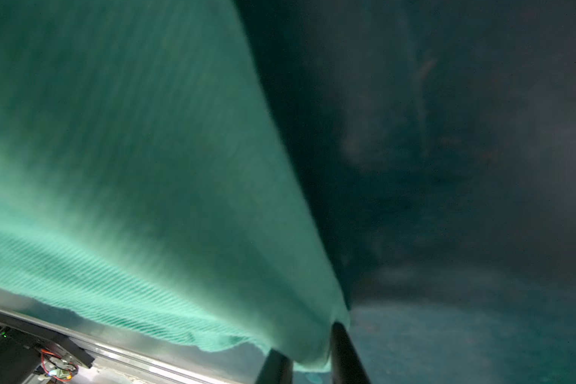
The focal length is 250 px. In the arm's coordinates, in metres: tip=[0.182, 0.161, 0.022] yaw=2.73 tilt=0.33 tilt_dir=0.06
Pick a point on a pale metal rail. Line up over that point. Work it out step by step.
Pale metal rail: at (179, 371)
Where the gripper would land: (315, 299)
Error right in the picture ≈ -0.137 m
Error up in the picture ≈ -0.179 m
Picture right, in the arm's axes = (cos(yaw), sin(yaw)) = (cos(2.73), sin(2.73)) = (-0.916, 0.400)
Picture up, in the arm's axes = (-sin(yaw), cos(yaw)) = (-0.400, -0.916)
Move = error right · picture right + error up · picture up = -0.137 · (-0.916, 0.400) + (-0.179) · (-0.400, -0.916) = (0.197, 0.109) m
Target = tip + move = (0.182, 0.161) + (0.197, 0.109) = (0.379, 0.270) m
Length of the move = √(0.197² + 0.109²) = 0.225 m
Already lined up (within 0.02 m)? 0.225 ≥ 0.02, so no
